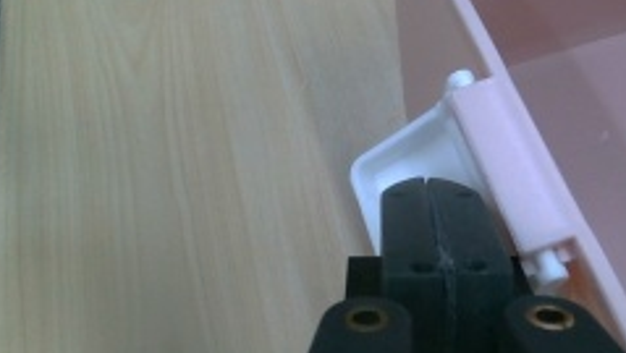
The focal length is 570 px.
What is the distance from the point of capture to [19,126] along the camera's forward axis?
0.933ft

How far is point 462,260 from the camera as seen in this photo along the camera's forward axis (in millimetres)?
76

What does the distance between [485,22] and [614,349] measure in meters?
0.18

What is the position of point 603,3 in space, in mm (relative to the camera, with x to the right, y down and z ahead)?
(121, -72, 226)

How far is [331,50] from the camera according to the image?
27.1 centimetres

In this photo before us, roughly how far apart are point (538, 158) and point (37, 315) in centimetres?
21.3

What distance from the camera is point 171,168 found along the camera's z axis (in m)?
0.26

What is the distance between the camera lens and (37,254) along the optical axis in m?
0.25

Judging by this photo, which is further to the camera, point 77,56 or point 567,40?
point 77,56

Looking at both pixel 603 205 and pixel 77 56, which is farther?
pixel 77 56

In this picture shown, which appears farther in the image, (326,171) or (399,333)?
(326,171)

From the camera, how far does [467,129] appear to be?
96 millimetres

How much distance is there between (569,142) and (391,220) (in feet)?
0.55

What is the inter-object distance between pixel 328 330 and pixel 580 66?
216mm

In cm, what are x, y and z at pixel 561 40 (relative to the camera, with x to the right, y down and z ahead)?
(10.8, -6.0, 23.9)

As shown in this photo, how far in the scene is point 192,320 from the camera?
22.2 cm

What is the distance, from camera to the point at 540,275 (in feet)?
0.24

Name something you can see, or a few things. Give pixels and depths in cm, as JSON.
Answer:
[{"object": "white latch", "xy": [438, 160], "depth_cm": 9.5}]
